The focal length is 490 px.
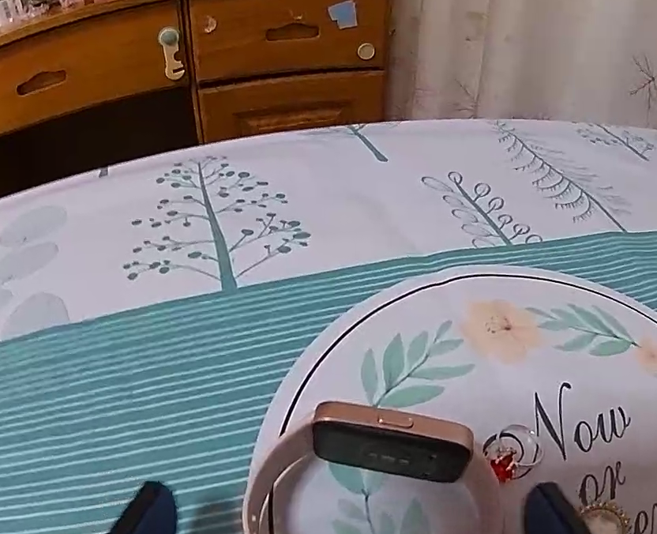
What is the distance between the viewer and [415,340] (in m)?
0.172

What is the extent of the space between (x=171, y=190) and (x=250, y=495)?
0.187 metres

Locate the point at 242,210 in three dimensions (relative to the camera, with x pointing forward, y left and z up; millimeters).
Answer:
(238, 43, 29)

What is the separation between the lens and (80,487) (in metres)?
0.125

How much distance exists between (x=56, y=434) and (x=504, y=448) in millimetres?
149

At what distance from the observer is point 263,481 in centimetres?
12.3

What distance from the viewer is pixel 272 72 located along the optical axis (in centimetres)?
78.1

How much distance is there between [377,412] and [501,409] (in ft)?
0.173

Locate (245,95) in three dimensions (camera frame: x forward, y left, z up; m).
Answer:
(0.794, 0.142, 0.298)

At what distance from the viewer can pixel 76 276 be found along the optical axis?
204mm

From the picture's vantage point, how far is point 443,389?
155mm

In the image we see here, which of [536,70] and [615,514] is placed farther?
[536,70]

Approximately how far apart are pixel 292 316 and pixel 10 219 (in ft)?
0.653

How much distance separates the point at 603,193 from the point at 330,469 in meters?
0.245

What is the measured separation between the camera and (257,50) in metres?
0.751

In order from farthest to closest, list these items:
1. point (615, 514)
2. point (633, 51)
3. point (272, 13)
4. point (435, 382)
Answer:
point (272, 13) > point (633, 51) > point (435, 382) > point (615, 514)

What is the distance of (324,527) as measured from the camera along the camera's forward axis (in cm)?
11.8

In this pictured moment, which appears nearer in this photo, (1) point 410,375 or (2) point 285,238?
(1) point 410,375

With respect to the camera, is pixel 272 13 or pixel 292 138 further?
pixel 272 13

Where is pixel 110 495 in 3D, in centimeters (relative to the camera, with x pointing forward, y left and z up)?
(12.4, 6.7, -6.6)

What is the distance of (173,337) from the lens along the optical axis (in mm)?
173

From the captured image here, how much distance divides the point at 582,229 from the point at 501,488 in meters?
0.161

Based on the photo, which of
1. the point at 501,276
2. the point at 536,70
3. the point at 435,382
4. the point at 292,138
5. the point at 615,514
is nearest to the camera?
the point at 615,514
